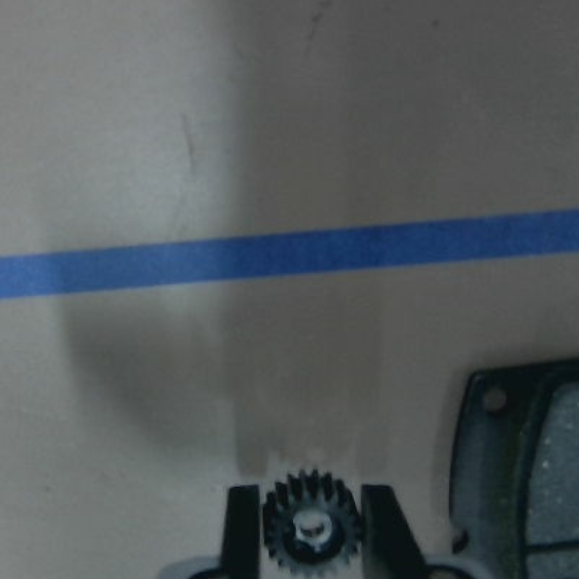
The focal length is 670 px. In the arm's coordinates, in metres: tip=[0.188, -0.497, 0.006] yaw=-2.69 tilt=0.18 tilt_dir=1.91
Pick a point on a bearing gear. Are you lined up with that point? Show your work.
Bearing gear: at (312, 523)
Spot straight below the gripper: (309, 526)
Gap right in the picture ≈ 0.000 m
Gap up in the picture ≈ 0.007 m
Picture right, in the arm's axes = (cos(yaw), sin(yaw)) = (cos(-2.69), sin(-2.69)) = (-0.900, -0.436)
Picture up, in the arm's axes = (-sin(yaw), cos(yaw)) = (0.436, -0.900)
Move = gap right × picture right + gap up × picture up = 0.000 × (-0.900, -0.436) + 0.007 × (0.436, -0.900) = (0.003, -0.006) m
Goal = tip + move = (0.188, -0.497) + (0.003, -0.006) = (0.191, -0.503) m
Length of the move = √(0.003² + (-0.006)²) = 0.007 m
Lined up (within 0.02 m)? 0.007 < 0.02, so yes
